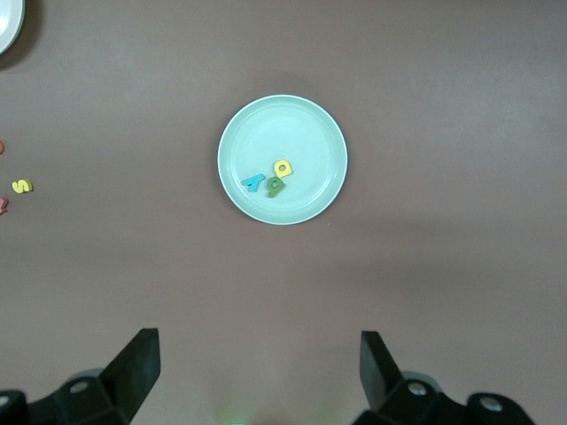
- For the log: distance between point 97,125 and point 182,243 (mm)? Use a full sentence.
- Point 97,125 and point 182,243 sit about 228 millimeters from each other.
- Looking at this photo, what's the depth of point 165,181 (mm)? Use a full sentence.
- The camera sees point 165,181 at a depth of 554 millimeters.
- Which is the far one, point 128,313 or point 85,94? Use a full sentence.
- Of the pair point 128,313 and point 85,94, the one farther out is point 128,313.
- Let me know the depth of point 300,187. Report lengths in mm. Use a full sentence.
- Point 300,187 sits 555 millimeters from the camera.
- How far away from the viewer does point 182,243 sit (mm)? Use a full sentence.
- Looking through the camera, point 182,243 is about 578 millimeters away.
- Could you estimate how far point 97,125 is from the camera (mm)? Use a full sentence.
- The depth of point 97,125 is 532 millimeters.
